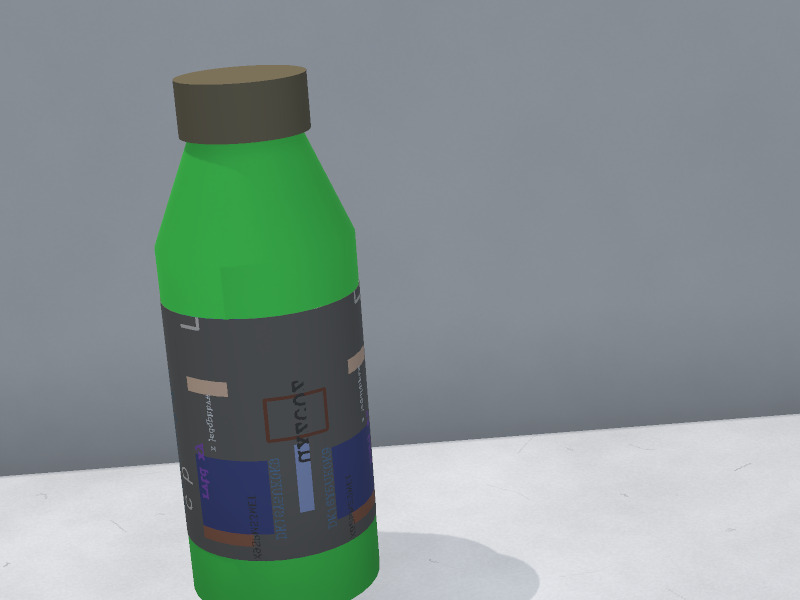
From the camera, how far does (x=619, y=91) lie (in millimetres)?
404

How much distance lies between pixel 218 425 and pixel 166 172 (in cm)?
11.5

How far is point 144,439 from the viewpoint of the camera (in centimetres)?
42.7

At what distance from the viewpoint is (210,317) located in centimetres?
30.5

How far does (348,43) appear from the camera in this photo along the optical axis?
0.395m

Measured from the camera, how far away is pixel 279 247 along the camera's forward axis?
0.988 ft

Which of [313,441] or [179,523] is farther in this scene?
[179,523]

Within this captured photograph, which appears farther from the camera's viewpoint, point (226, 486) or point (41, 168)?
point (41, 168)

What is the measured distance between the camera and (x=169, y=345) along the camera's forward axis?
0.318m

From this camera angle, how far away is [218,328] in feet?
1.001

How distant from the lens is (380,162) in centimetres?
40.6

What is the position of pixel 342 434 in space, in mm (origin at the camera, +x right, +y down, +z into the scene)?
(-13, 31, 320)

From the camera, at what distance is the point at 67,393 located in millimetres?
421

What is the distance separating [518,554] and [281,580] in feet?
0.206

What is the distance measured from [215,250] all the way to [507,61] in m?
0.134

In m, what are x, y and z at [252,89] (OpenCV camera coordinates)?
(-0.032, -0.045, 0.298)

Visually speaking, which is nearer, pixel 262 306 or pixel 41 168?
pixel 262 306

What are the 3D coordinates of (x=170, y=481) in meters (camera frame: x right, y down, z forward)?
(-0.067, 0.053, 0.404)

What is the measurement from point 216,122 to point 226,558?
101 mm

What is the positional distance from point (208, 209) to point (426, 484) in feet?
0.408

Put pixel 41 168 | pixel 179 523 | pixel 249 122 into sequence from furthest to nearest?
pixel 41 168 > pixel 179 523 > pixel 249 122

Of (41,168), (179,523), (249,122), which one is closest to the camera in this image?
(249,122)

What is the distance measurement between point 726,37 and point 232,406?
0.188m
